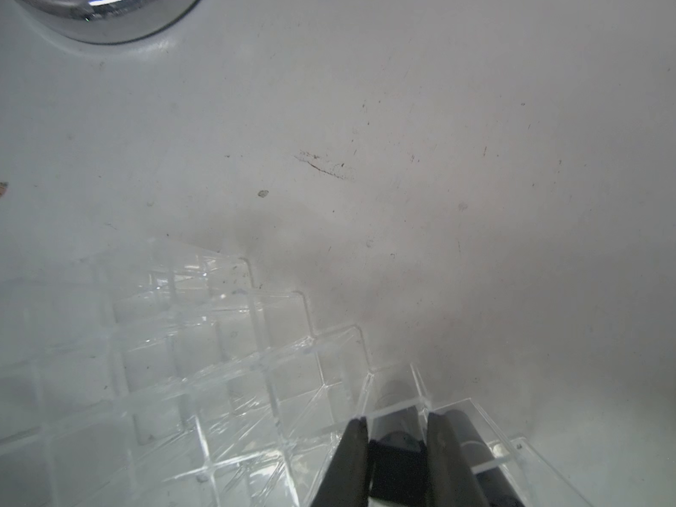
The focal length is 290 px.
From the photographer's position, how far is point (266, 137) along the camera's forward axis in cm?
20.0

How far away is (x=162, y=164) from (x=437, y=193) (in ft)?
0.588

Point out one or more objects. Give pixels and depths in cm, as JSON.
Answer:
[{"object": "black lipstick", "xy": [396, 442], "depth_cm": 8.7}]

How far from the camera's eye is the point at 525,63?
186mm

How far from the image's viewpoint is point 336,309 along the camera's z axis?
0.174 metres

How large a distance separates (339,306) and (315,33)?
0.580 feet

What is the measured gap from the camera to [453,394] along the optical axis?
159 mm

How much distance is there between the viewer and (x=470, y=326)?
163 millimetres

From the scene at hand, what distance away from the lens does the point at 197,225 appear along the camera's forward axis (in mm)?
195

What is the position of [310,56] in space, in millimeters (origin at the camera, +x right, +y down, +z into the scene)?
(-16, -126, 207)

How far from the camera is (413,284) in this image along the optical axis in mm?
171

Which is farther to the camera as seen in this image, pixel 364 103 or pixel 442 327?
pixel 364 103

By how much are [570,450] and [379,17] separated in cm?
29.0

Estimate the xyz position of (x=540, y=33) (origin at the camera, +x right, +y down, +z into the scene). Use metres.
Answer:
(0.144, -0.146, 0.188)

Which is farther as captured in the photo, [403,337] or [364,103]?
[364,103]

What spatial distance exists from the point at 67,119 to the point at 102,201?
6.1cm

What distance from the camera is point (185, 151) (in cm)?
20.6
